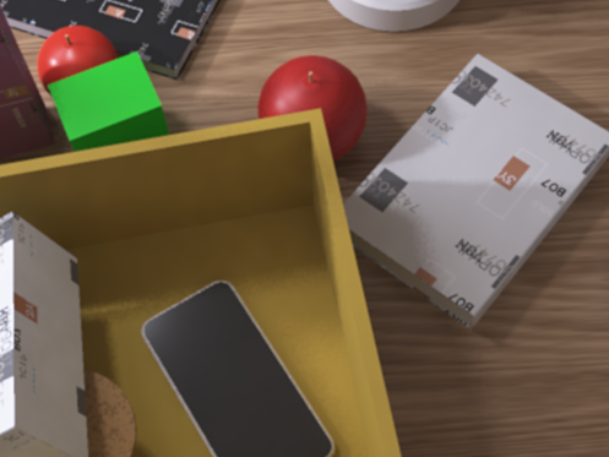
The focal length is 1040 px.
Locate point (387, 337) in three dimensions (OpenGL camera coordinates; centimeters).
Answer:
(6.0, -7.9, -75.7)

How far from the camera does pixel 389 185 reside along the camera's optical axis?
0.785m

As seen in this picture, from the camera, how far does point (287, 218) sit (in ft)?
2.627

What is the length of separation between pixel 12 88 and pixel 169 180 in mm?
142

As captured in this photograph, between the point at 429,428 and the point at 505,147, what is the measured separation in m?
0.222

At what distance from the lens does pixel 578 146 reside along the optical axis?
795 millimetres

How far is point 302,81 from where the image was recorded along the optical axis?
2.521ft

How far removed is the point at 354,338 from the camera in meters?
0.657

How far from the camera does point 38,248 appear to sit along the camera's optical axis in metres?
0.692

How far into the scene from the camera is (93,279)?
0.782m

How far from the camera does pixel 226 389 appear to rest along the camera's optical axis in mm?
732

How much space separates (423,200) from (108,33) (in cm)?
30.4

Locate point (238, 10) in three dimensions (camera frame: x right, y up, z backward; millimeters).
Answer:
(-57, 187, -897)

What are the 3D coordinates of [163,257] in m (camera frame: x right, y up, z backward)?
(-0.107, -0.022, -0.789)

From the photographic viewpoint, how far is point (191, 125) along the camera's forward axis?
0.846m
